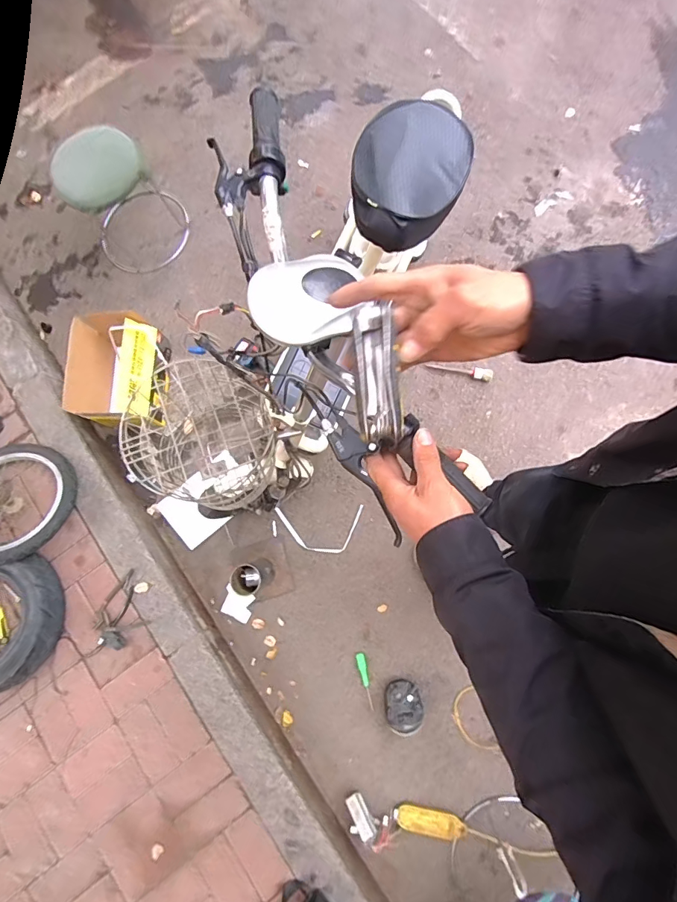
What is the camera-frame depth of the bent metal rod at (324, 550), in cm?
143.2
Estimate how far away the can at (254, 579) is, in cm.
131.4
